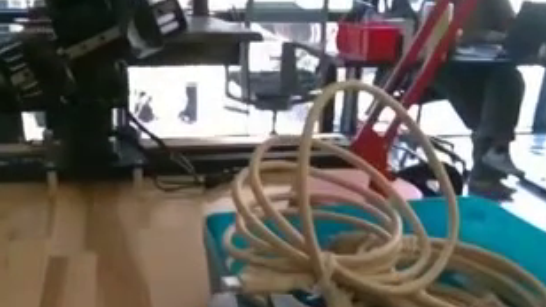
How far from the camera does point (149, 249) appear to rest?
53.9 centimetres

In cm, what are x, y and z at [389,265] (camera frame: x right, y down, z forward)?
(7.7, 7.6, 39.3)

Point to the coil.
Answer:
(371, 244)

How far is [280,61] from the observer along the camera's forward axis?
3.294m

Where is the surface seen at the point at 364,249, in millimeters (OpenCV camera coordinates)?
(67, 72, 436)

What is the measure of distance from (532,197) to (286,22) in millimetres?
1718

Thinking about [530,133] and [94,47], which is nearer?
[94,47]

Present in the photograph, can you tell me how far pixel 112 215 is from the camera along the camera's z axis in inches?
24.04

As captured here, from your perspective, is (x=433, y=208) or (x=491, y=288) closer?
(x=491, y=288)

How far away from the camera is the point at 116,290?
1.511ft

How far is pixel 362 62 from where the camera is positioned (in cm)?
253.4

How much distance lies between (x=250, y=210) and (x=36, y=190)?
394 millimetres

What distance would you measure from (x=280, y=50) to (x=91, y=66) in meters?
2.771

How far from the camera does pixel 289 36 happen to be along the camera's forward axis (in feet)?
11.825

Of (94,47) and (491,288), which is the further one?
(94,47)

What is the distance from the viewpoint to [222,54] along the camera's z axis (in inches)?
43.62

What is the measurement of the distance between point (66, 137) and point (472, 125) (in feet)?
9.234

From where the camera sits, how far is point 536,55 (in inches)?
110.76
